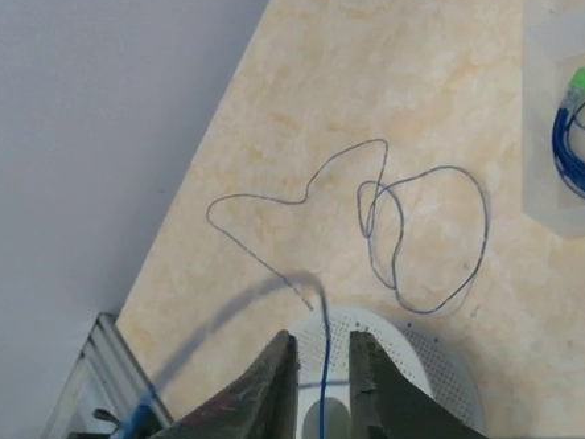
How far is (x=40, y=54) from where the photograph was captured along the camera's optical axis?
2.382 ft

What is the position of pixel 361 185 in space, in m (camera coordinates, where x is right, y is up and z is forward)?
(0.069, 0.033, 0.565)

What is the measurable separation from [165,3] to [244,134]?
0.20 meters

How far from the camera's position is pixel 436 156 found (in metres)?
0.51

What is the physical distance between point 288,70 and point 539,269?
0.42 m

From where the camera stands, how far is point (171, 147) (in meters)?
0.86

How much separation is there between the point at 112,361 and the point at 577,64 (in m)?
0.70

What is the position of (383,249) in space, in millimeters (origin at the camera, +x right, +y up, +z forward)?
(85, -28, 522)

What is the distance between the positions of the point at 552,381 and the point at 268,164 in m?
0.41

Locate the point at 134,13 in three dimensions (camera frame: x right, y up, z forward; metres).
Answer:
(-0.199, 0.260, 0.763)

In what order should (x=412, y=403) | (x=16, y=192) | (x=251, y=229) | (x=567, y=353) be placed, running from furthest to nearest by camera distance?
(x=16, y=192) → (x=251, y=229) → (x=567, y=353) → (x=412, y=403)

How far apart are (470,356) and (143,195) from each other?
57.9 centimetres

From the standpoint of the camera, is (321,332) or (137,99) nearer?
(321,332)

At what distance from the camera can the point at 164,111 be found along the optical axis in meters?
0.83

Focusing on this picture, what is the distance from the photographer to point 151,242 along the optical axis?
89.3 cm

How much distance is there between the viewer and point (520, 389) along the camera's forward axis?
38.9cm

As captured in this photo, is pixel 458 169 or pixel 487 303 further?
pixel 458 169

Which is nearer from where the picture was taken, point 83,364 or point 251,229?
point 251,229

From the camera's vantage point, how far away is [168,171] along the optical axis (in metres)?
0.87

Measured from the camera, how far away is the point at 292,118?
682mm

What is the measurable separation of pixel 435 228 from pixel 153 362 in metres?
0.44

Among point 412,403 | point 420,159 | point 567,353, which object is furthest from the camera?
point 420,159

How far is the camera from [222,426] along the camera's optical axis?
0.08m
